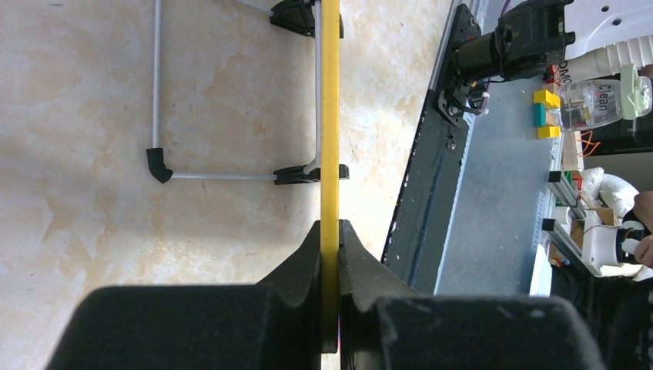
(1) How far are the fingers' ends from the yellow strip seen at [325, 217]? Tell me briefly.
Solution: approx 44 millimeters
